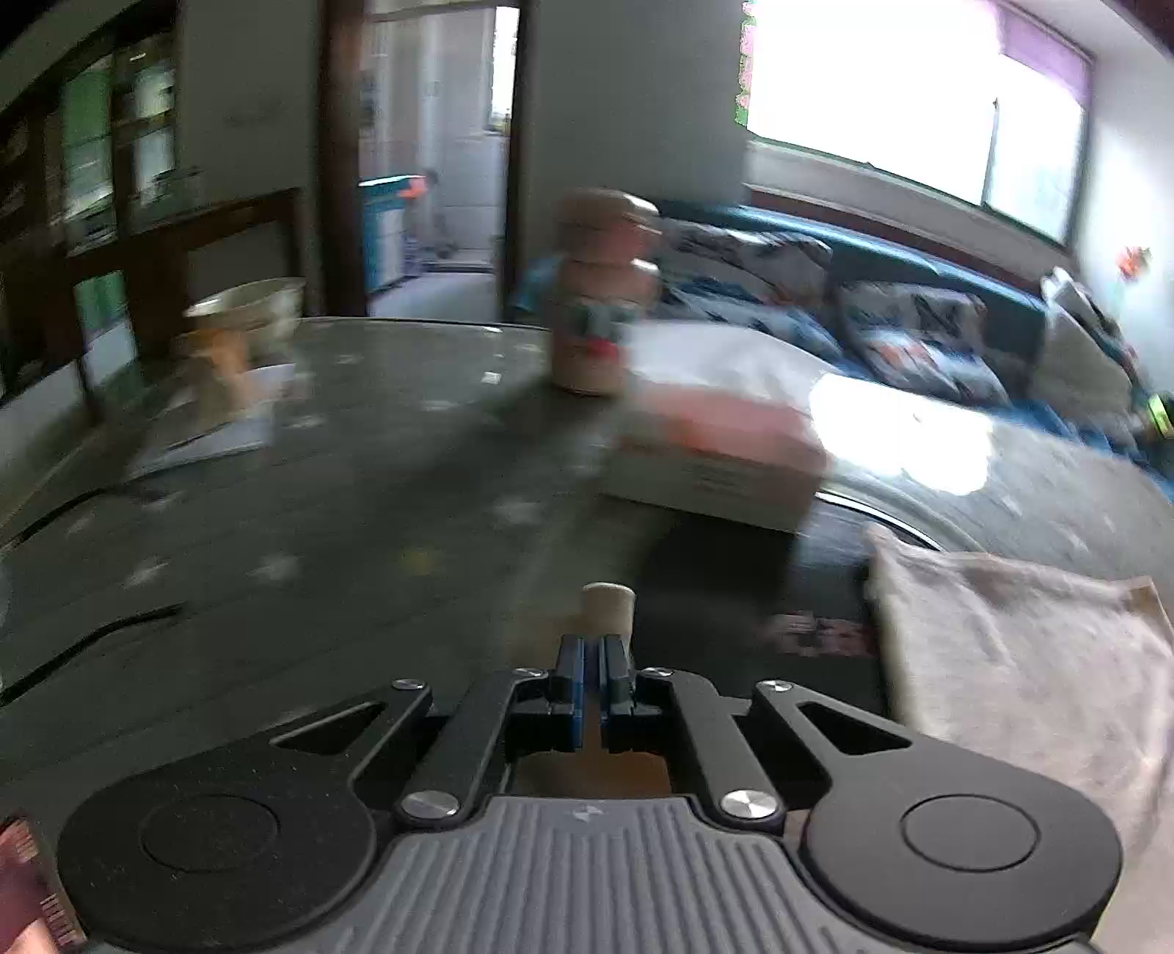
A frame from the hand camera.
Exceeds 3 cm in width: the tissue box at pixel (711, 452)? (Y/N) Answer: Y
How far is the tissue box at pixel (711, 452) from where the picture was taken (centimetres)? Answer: 27.1 cm
